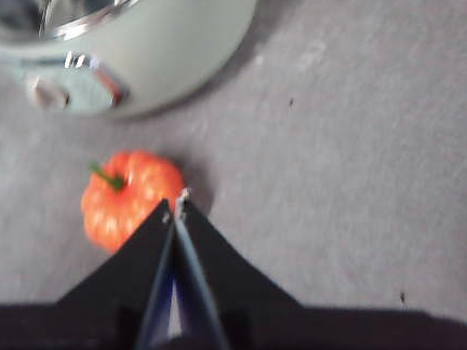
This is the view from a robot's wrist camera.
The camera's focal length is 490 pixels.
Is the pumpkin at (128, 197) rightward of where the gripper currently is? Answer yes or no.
No.
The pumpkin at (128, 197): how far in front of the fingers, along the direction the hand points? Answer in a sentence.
To be level with the pumpkin at (128, 197), the gripper must still advance 196mm.
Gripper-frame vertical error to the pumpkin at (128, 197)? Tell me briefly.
Go 111mm down.
